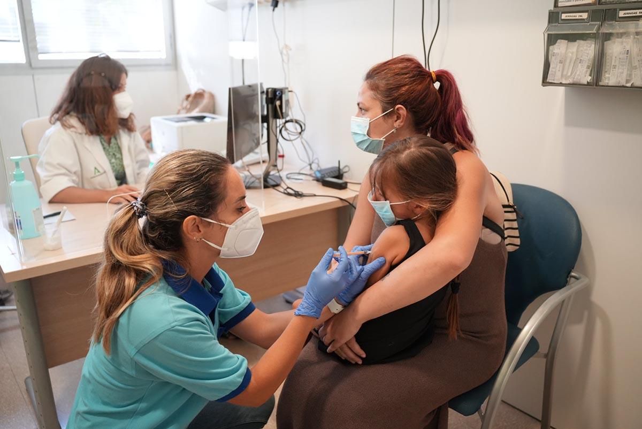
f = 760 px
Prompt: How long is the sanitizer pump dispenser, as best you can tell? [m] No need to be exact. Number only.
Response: 0.2

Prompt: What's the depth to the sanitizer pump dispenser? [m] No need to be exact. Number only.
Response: 1.9

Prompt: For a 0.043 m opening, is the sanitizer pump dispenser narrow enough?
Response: No

